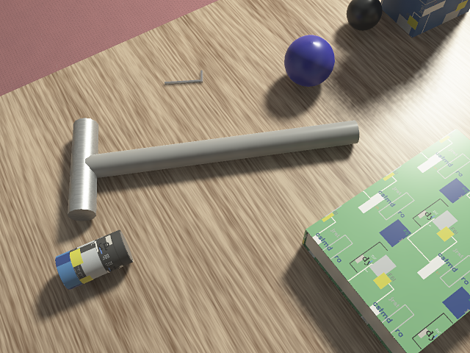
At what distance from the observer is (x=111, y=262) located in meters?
0.401

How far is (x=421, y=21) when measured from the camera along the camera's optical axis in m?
0.538

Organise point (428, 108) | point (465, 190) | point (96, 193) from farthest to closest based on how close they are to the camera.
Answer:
1. point (428, 108)
2. point (96, 193)
3. point (465, 190)

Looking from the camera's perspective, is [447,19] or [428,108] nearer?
[428,108]

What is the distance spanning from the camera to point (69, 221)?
1.480ft

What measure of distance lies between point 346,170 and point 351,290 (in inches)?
5.27

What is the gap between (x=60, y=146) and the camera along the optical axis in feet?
1.632

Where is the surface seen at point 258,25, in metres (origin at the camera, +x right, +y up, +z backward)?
(0.030, 0.196, -0.580)

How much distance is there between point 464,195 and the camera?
408 millimetres

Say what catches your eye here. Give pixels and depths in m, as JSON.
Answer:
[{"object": "hammer", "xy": [183, 155], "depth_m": 0.457}]

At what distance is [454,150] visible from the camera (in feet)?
1.419

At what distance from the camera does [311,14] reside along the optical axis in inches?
23.08

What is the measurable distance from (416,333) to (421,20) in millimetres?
371

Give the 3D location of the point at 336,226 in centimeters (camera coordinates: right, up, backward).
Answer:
(9.1, -4.5, -39.8)

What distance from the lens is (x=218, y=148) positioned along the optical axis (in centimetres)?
45.9

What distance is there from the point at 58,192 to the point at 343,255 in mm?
296

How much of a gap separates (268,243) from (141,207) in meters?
0.134

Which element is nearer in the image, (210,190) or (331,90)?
(210,190)
